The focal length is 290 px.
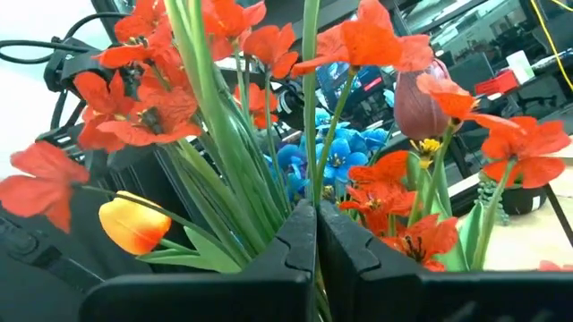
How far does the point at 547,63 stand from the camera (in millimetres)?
2165

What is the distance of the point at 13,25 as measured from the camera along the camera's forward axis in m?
2.135

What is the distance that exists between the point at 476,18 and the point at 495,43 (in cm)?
37.5

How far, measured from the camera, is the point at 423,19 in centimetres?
351.1

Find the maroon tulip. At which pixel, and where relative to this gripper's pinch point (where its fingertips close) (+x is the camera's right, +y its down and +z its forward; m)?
(421, 103), offset (0.057, -0.048, 0.041)

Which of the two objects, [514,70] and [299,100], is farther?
[514,70]

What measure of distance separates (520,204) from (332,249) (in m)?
0.581

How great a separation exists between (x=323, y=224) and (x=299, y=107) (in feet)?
1.531

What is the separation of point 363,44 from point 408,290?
0.092 metres

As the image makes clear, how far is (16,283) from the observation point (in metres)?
1.477

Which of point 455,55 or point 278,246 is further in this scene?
point 455,55

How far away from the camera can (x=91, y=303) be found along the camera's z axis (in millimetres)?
35

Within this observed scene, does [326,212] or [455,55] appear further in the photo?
[455,55]

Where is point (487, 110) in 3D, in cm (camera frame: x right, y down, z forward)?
(141.6, -36.2, 208.4)

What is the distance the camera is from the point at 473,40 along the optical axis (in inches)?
135.46

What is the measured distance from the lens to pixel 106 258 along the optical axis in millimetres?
1981

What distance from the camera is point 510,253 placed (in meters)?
0.441

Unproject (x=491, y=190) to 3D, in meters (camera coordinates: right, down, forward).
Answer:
(0.364, 0.056, 0.526)
